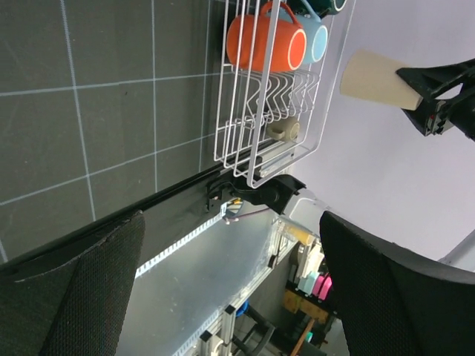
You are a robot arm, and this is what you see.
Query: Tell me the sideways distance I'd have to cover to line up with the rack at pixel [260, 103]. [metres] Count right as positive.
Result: +0.039
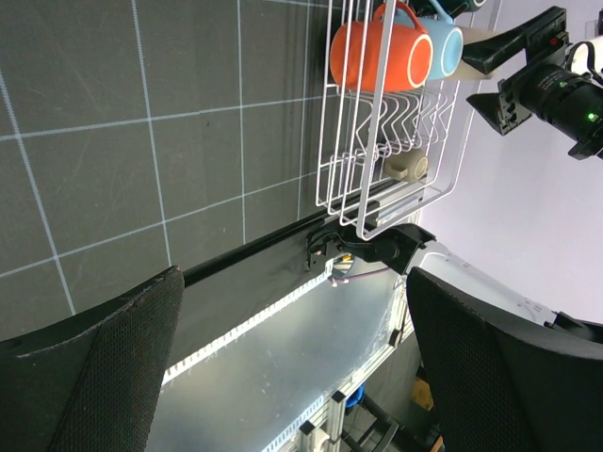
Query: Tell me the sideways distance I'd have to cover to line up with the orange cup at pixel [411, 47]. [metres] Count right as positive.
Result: +0.125
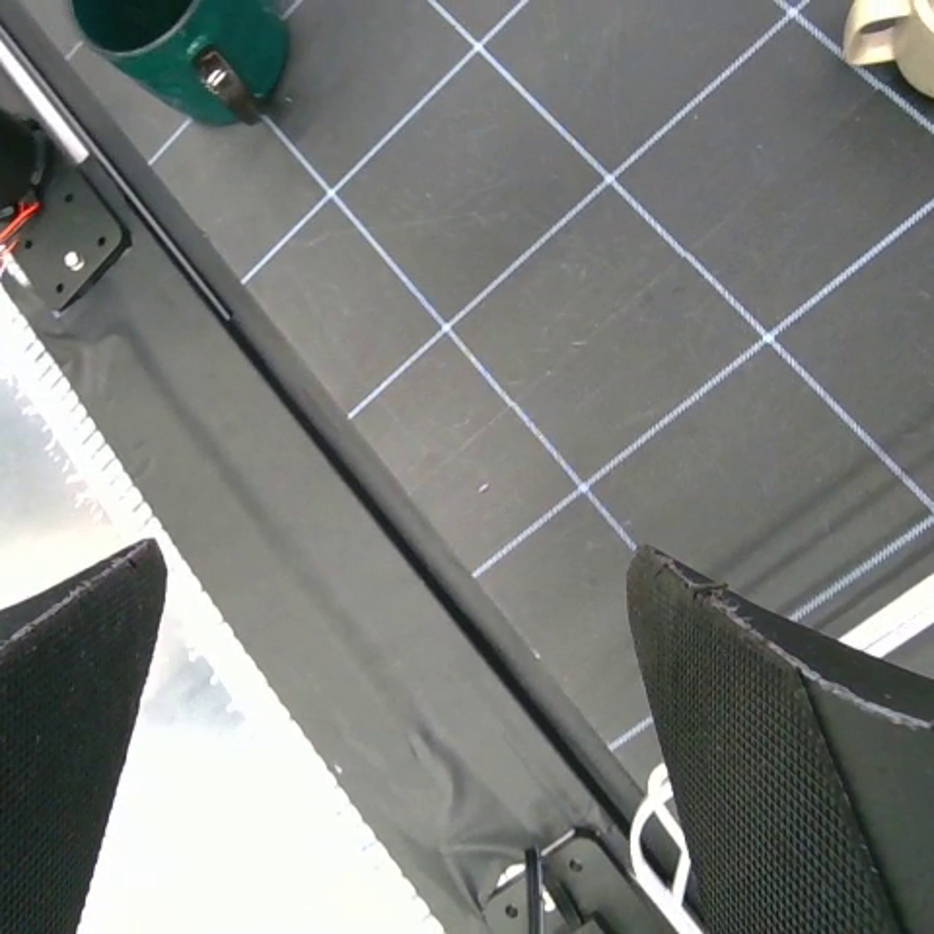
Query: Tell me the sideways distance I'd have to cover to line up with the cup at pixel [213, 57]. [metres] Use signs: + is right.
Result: -0.094
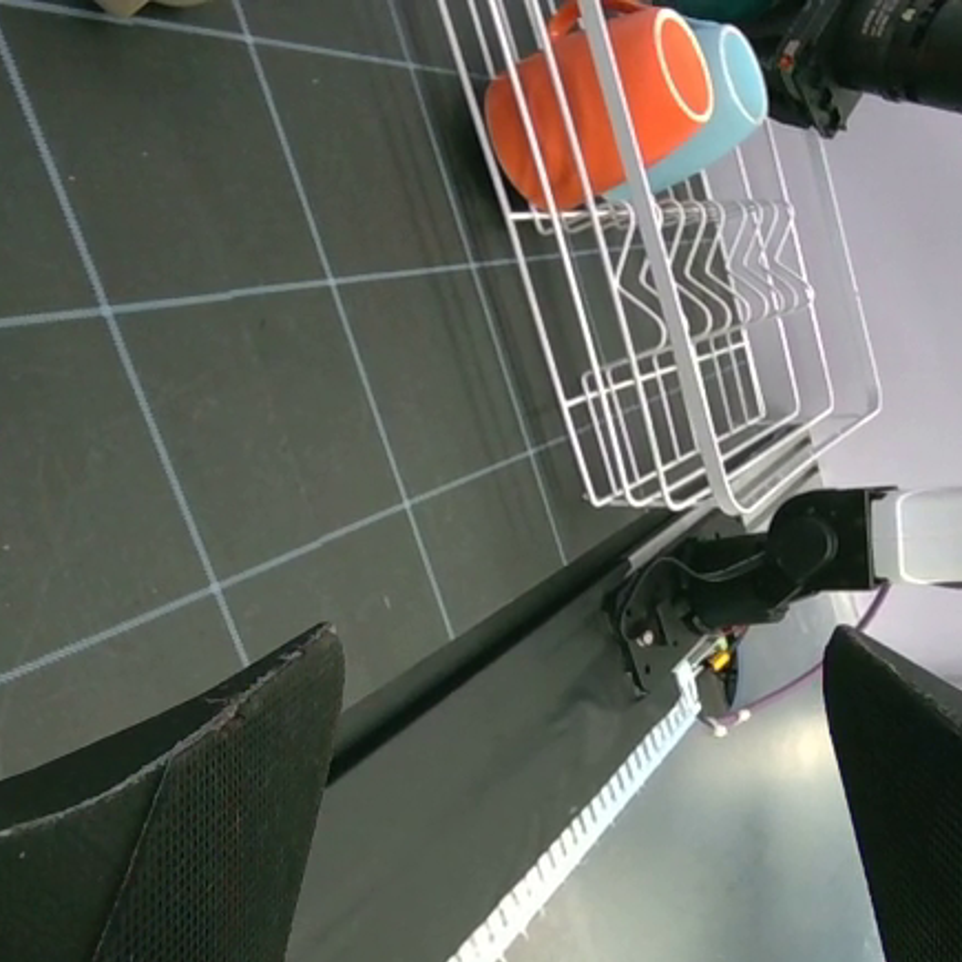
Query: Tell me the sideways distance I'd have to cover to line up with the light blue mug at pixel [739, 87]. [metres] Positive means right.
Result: +0.086
